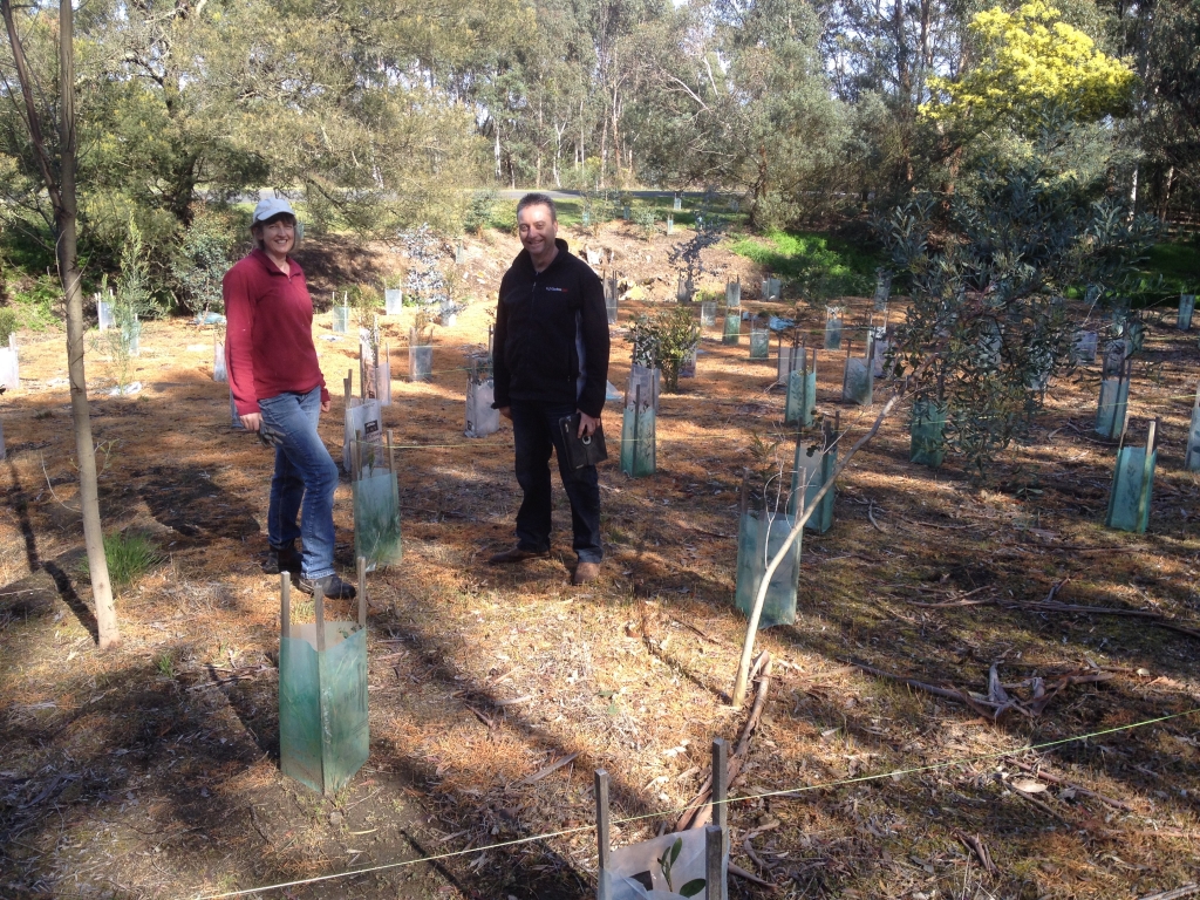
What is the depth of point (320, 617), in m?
2.479
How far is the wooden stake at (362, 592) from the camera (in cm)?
259.2
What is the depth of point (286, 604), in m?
2.459
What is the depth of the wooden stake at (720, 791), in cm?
187.2
